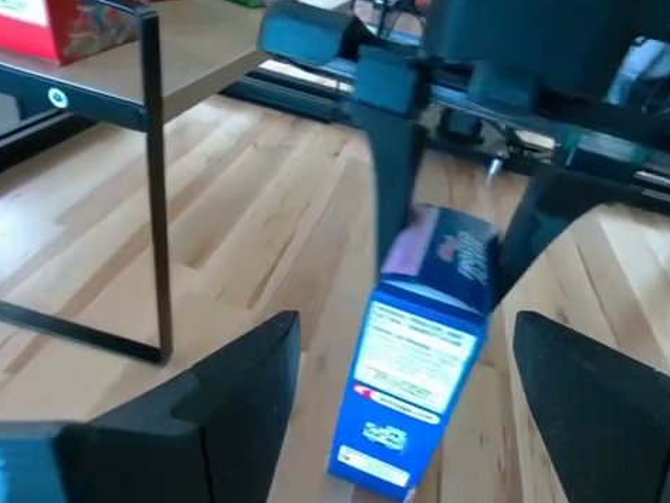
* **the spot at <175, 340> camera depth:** 11 in
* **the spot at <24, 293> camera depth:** 11 in
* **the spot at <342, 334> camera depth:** 12 in
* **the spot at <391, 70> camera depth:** 6 in
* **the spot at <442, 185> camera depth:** 20 in
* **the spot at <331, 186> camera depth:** 18 in
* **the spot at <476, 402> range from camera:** 11 in
